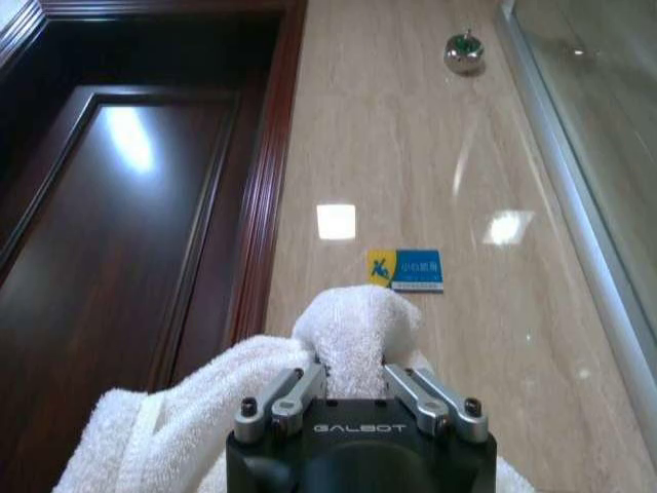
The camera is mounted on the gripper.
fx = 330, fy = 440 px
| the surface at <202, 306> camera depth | 607 millimetres. |
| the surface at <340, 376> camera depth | 177 millimetres. |
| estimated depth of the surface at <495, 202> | 570 millimetres. |
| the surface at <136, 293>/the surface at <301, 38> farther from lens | The surface at <301, 38>. |
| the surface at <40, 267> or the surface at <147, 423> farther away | The surface at <40, 267>. |
